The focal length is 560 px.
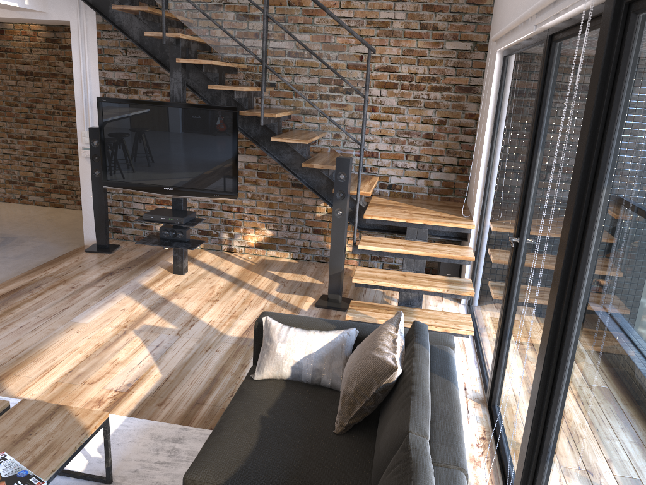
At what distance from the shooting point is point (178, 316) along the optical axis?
4.18m

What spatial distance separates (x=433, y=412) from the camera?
6.87 ft

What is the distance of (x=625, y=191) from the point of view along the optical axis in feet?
5.21

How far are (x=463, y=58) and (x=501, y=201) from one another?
1.85 metres

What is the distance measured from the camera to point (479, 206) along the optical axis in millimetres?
4532

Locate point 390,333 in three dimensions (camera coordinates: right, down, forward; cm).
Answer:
(29, 36, 244)

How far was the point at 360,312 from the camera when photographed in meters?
3.99

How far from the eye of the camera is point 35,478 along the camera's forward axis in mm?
1942

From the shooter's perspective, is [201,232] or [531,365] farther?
[201,232]

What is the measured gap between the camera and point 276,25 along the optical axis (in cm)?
417

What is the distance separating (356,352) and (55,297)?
2.96 meters

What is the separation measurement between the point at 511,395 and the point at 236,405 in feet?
4.49

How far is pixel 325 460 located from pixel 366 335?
2.41ft

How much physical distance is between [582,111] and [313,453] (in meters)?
1.65

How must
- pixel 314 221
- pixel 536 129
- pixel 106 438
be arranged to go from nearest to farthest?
pixel 106 438 → pixel 536 129 → pixel 314 221

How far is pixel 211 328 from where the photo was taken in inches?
159

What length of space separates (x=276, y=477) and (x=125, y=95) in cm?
457

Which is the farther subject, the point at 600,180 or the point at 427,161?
the point at 427,161

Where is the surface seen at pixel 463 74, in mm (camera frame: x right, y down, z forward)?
(1244, -1553, 4934)

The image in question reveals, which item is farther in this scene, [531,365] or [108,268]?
[108,268]

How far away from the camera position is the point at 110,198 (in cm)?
585

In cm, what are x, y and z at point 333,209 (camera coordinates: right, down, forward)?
(8, -32, 435)

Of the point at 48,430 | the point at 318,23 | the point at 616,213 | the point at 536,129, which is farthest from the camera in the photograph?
the point at 318,23
